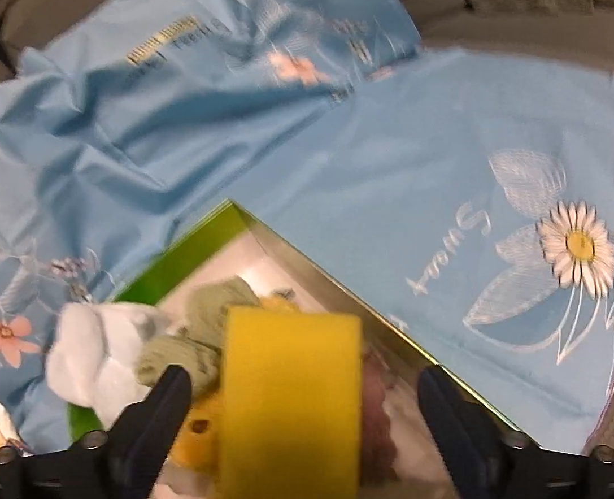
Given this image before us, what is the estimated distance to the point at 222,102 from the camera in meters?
0.419

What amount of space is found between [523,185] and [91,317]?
341mm

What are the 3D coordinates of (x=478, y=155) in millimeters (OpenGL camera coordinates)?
(158, 89, -288)

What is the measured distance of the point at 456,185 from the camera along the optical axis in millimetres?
277

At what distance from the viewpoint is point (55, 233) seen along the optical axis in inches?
13.54

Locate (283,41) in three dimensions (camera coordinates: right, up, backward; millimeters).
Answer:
(-34, 309, -450)

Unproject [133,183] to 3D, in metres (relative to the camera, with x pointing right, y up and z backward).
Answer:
(-0.227, 0.090, -0.414)

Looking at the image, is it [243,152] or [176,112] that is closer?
[176,112]

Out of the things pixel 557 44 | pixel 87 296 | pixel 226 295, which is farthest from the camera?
pixel 557 44

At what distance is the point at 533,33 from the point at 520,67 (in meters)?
0.284

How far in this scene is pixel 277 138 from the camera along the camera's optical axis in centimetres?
47.1

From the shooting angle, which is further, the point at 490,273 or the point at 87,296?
the point at 87,296

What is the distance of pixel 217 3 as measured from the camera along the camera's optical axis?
389 mm

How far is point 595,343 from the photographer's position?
0.490ft

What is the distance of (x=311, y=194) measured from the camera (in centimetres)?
35.6

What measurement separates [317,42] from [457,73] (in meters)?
0.215

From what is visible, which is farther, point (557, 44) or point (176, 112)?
point (557, 44)

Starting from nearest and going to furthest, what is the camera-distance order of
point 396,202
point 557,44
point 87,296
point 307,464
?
point 307,464
point 396,202
point 87,296
point 557,44

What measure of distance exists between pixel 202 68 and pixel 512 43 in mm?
558

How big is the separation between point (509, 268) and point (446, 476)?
0.139m

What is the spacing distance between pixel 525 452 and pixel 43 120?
54.0 centimetres

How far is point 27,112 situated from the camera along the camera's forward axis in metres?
0.326

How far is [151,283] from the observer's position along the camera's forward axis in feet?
0.869
